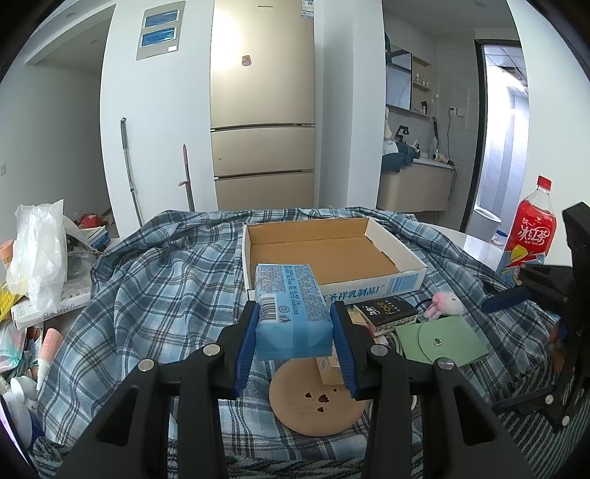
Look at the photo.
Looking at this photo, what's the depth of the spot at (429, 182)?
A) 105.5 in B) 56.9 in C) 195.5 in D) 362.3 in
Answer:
B)
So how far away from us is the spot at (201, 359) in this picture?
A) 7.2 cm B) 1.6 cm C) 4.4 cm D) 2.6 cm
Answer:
A)
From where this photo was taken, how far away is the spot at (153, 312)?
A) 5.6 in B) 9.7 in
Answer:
B)
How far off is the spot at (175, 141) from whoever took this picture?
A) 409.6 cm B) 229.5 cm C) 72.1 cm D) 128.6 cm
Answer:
D)
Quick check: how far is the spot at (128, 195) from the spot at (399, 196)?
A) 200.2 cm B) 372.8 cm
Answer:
A)
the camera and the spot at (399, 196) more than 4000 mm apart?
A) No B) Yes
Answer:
A)
